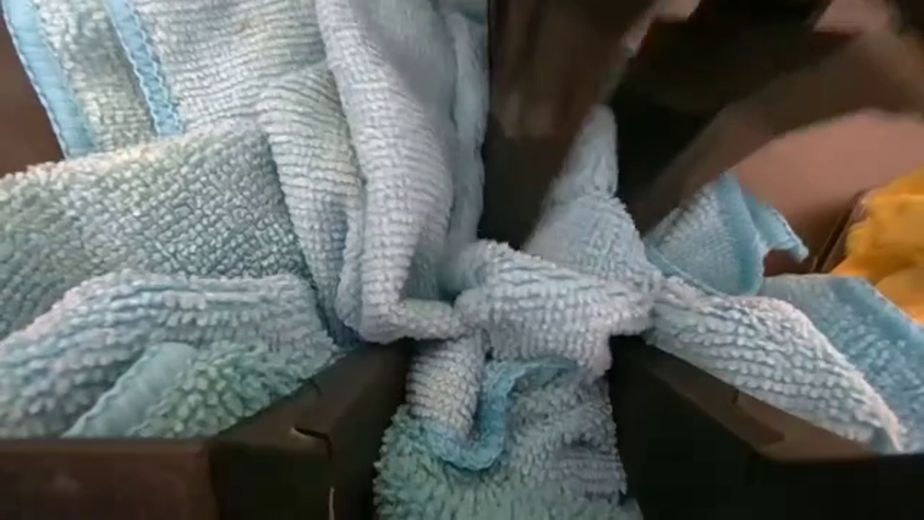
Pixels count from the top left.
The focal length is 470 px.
What left-right shift would put the TCP in line with the yellow cloth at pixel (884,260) in centimeters? Digits only. Use signs: + is right. +19.8
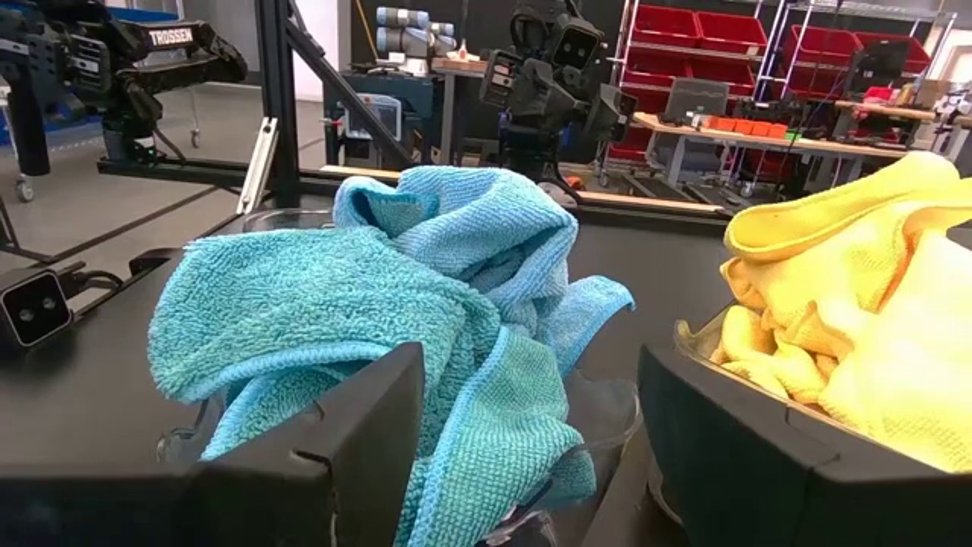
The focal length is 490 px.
What left-right shift would put the TCP in line with the yellow cloth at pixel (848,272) in centimeters? Digits only. Count right as positive. +18.5
